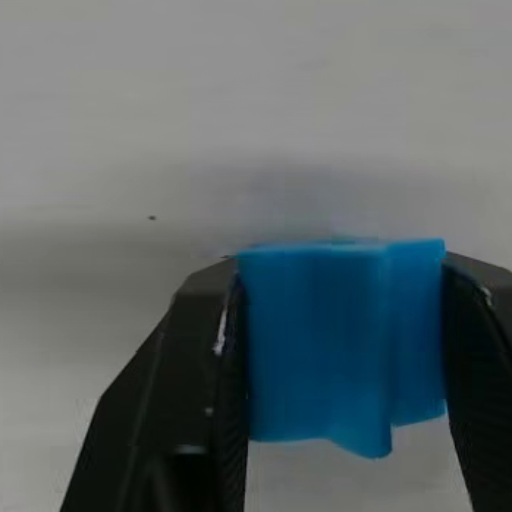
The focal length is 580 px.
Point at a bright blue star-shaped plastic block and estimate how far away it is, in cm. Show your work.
Pixel: (346, 339)
Edges: (341, 242), (347, 450)
Span in pixels = sqrt((347 - 341)^2 + (450 - 242)^2) = 208 px
Real span: about 3.0 cm
Distance = focal length * real span / span in pixels = 580 * 3.0 / 208 = 8.4 cm
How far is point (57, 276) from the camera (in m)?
0.099
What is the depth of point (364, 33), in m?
0.108
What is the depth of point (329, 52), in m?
0.107
